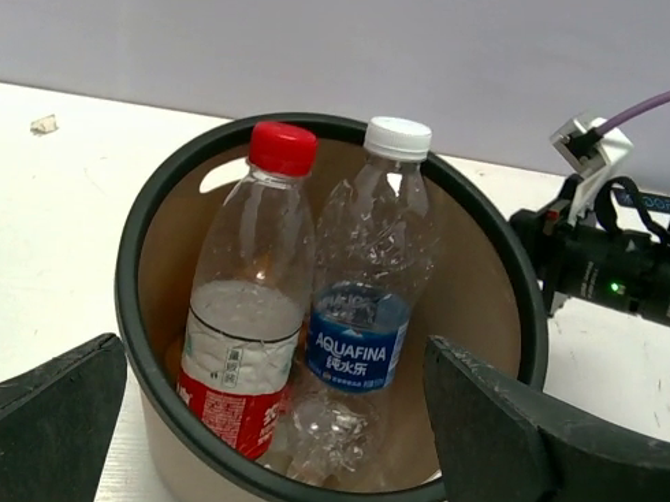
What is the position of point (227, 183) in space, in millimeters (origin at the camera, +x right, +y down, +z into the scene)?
(-54, -34, 271)

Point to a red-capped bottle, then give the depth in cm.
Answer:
[244,313], 26.8 cm

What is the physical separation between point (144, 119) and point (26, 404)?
527 mm

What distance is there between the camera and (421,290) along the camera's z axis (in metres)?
0.300

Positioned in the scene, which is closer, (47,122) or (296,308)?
(296,308)

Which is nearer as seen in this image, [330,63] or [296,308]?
[296,308]

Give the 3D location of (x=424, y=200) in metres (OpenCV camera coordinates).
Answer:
(0.045, -0.025, 0.281)

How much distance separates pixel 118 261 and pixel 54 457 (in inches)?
4.54

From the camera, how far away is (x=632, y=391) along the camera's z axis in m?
0.581

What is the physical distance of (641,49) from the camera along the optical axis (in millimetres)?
594

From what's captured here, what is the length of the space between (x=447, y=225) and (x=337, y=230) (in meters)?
0.063

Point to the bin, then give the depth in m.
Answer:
(487,274), 0.293 m

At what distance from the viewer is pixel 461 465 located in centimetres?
11.4

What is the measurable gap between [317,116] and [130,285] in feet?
0.450

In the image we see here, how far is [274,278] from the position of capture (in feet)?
0.891

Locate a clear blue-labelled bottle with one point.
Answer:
[367,323]

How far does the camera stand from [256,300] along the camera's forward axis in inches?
10.58

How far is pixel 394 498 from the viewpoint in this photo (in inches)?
7.52

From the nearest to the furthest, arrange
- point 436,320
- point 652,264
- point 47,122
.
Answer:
point 436,320
point 652,264
point 47,122

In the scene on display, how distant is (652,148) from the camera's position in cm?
72.4
